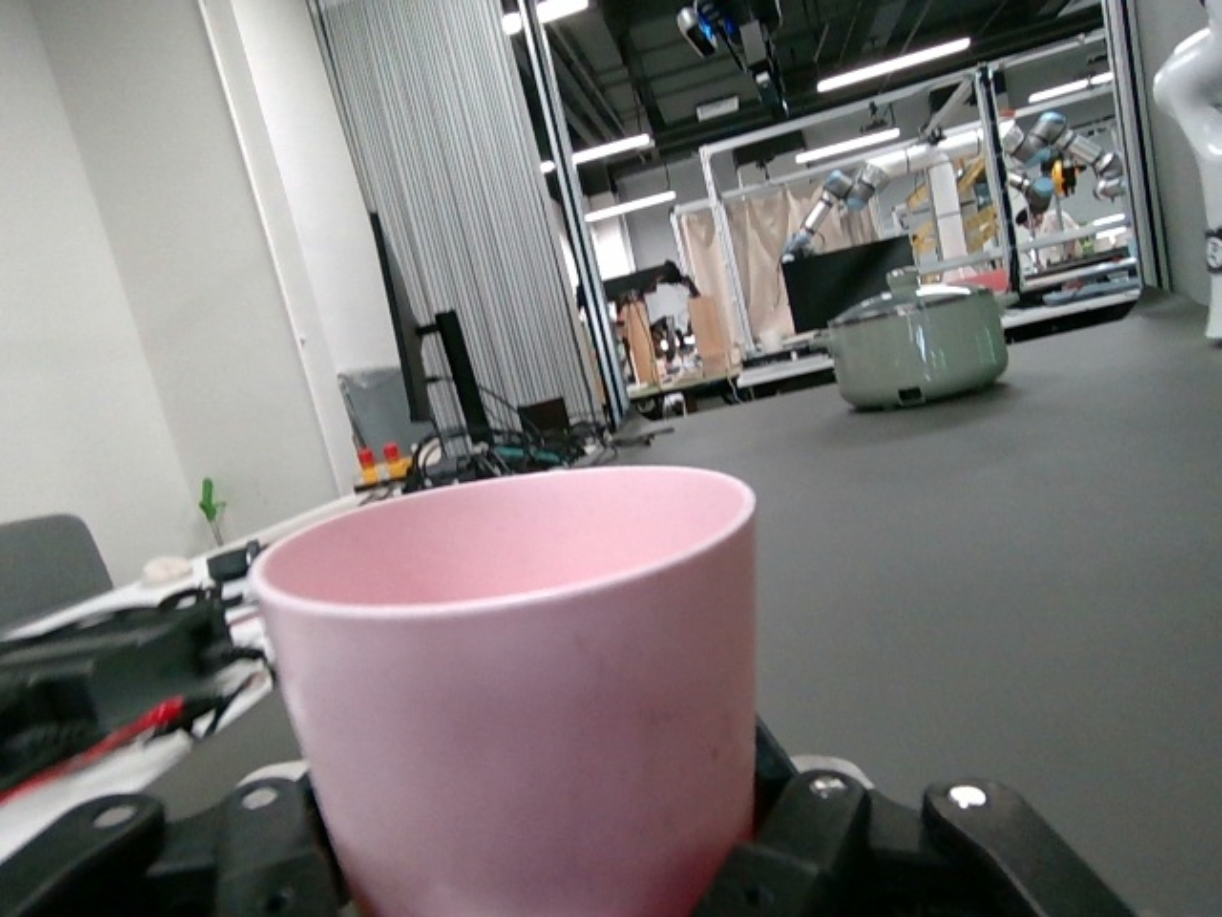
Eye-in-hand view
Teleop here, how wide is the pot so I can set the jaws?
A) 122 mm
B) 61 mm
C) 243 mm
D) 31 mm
C)
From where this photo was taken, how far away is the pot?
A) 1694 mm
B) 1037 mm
B)
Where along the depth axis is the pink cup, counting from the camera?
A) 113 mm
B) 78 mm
B)
